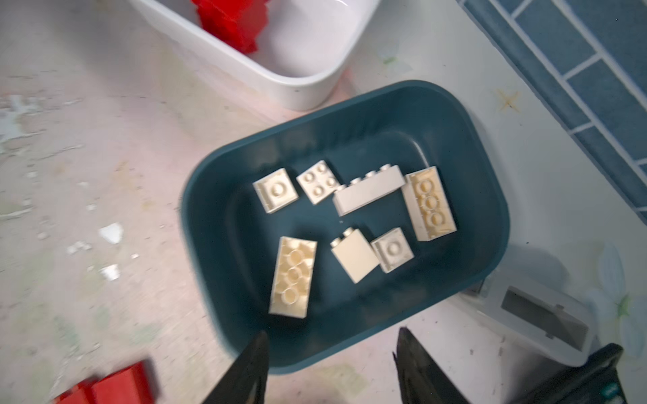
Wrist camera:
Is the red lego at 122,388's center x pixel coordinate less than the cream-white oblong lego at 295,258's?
yes
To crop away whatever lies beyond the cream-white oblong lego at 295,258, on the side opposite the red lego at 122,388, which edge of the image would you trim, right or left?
right
